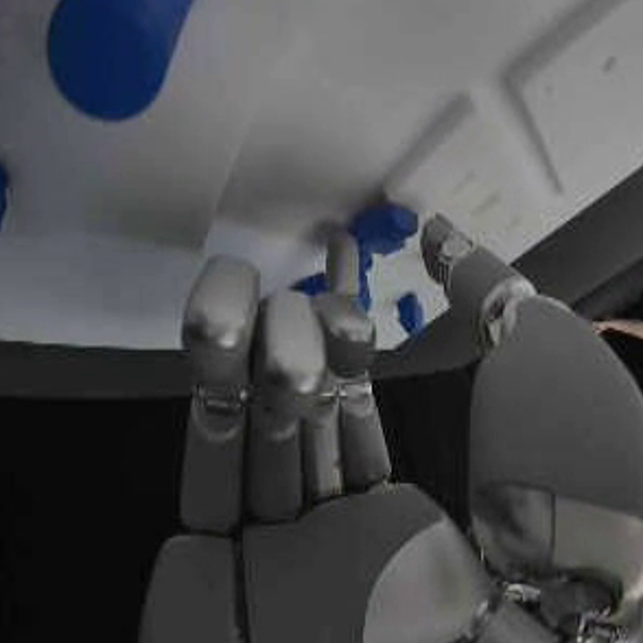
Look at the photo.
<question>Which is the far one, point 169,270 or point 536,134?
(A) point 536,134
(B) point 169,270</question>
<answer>(B)</answer>
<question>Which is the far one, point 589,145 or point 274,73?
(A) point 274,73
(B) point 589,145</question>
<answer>(B)</answer>
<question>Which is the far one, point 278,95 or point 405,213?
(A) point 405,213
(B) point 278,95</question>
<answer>(A)</answer>
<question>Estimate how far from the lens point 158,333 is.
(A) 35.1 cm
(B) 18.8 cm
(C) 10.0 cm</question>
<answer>(B)</answer>
